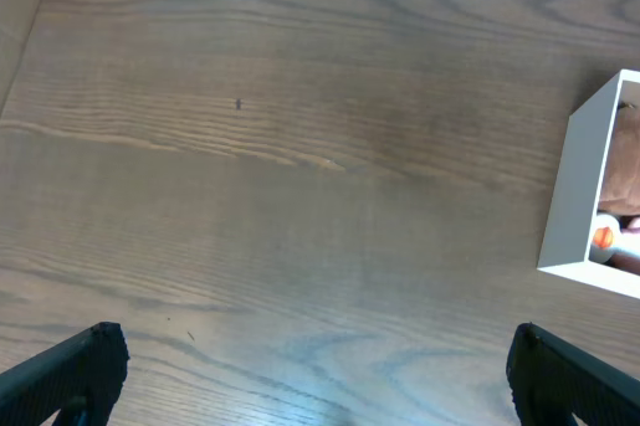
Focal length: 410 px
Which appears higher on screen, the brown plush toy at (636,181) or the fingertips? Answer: the brown plush toy at (636,181)
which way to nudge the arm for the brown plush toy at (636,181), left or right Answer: right
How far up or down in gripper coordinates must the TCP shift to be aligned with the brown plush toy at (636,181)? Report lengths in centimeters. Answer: down by 7.3
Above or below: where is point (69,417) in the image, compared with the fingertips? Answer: below
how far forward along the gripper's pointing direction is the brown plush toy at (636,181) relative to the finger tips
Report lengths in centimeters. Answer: 27.0
